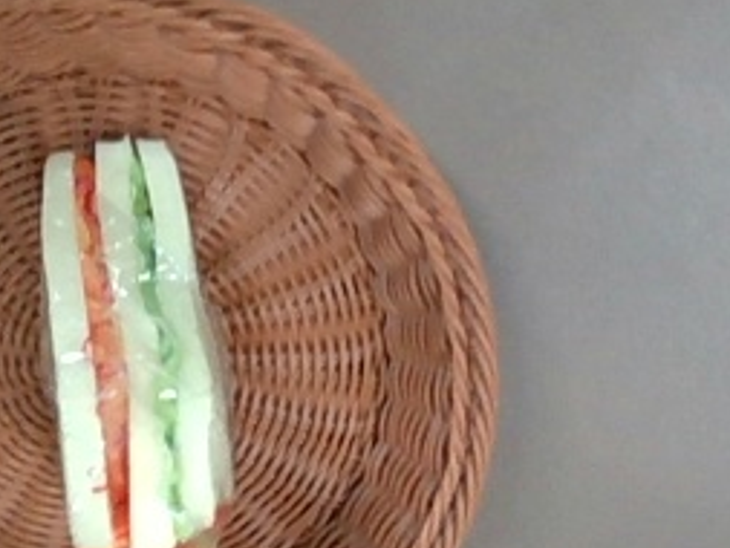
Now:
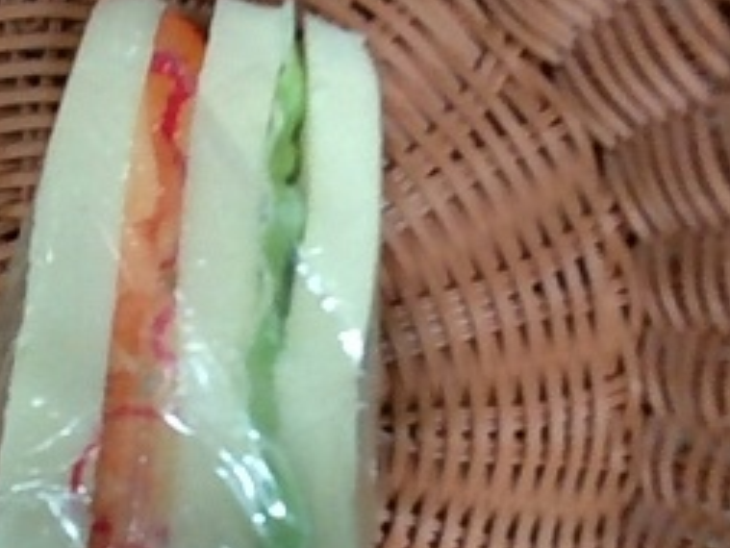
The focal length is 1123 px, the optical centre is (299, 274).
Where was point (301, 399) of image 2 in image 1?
[166, 297]
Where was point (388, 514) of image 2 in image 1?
[260, 353]
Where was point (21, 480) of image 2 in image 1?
[65, 353]
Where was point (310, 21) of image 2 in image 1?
[140, 143]
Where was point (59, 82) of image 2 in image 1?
[42, 196]
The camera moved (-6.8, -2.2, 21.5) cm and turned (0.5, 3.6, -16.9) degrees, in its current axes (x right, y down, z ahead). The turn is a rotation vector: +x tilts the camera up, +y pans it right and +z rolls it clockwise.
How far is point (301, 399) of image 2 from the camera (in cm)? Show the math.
Match in image 1: (166, 297)
Lens distortion: small
Corrected for the turn = (166, 297) rotated by (-0.5, -3.6, 16.9) degrees = (92, 256)
Shift in x = 92 - 301 = -209 px
Pixels from centre = 92 - 299 = -207 px
Depth = (focal length * move right - pixels from centre * move ahead) / shift = (1123 * (-6.8) - (-207) * 21.5) / (-209) = (-7636.4 - (-4450.5)) / (-209) = -3185.9 / (-209) = 15.2 cm
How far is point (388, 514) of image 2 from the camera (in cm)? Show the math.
Match in image 1: (260, 353)
Lens distortion: small
Corrected for the turn = (260, 353) rotated by (-0.5, -3.6, 16.9) degrees = (167, 338)
Shift in x = 167 - 388 = -221 px
Pixels from centre = 167 - 299 = -132 px
Depth = (focal length * move right - pixels from centre * move ahead) / shift = (1123 * (-6.8) - (-132) * 21.5) / (-221) = (-7636.4 - (-2838)) / (-221) = -4798.4 / (-221) = 21.7 cm
